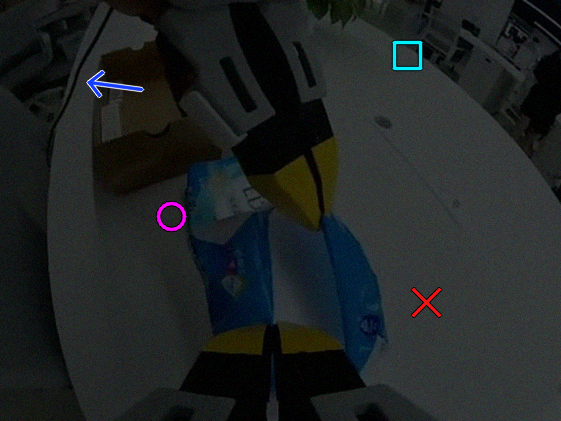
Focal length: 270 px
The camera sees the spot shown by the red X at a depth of 291 mm.
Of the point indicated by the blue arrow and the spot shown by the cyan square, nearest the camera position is the point indicated by the blue arrow.
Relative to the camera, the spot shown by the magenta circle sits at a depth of 306 mm.
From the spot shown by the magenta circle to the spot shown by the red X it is 337 mm.
